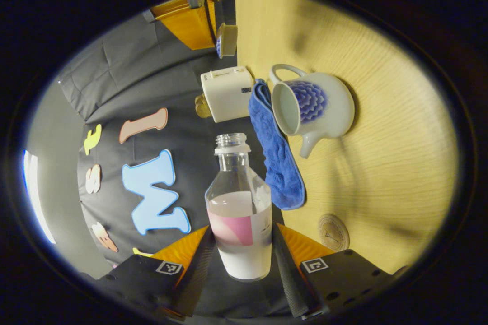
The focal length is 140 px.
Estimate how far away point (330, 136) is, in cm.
12.8
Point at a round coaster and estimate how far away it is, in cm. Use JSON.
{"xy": [334, 236], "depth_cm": 19.3}
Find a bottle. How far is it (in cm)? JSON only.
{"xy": [238, 194], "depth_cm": 10.3}
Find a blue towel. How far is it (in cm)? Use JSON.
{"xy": [284, 181], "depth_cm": 34.3}
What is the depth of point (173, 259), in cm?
7.2
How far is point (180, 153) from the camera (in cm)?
56.6
